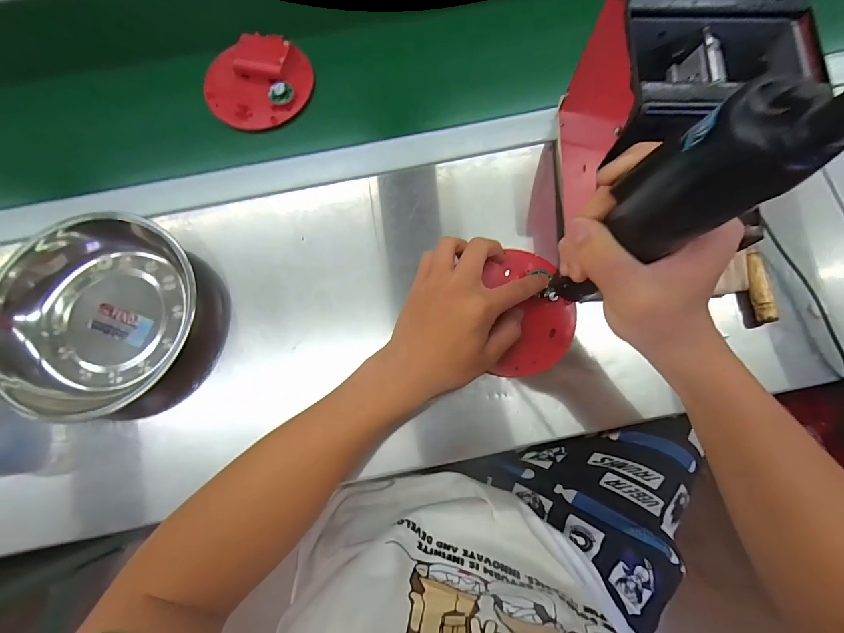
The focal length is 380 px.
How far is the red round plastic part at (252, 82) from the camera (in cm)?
42.9
